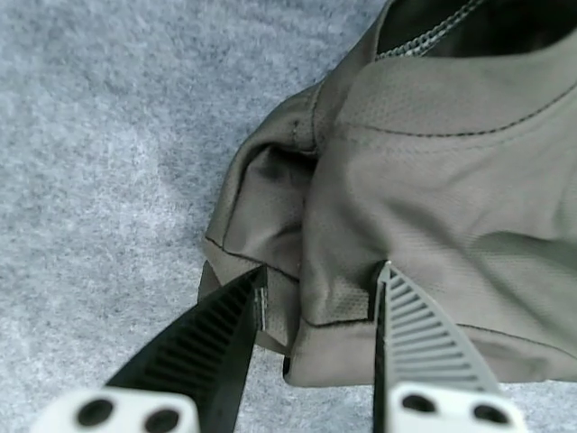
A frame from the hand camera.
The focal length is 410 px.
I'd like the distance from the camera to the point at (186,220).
16.8 centimeters.
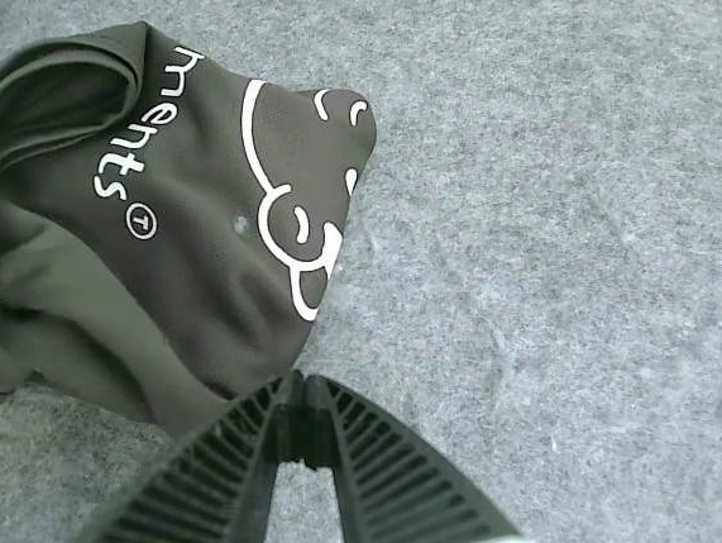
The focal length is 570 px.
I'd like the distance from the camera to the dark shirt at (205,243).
16.3 centimeters.
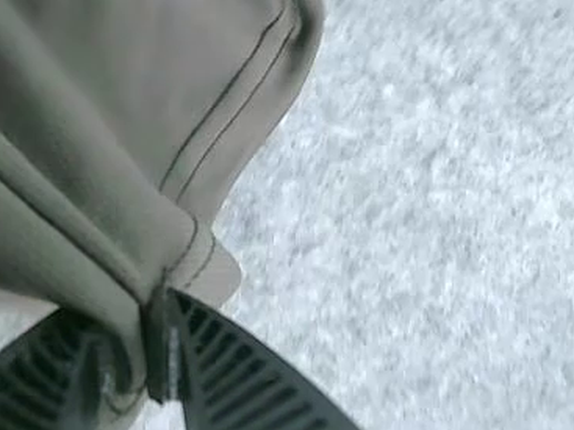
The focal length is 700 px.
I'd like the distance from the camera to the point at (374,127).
22.7 centimeters.
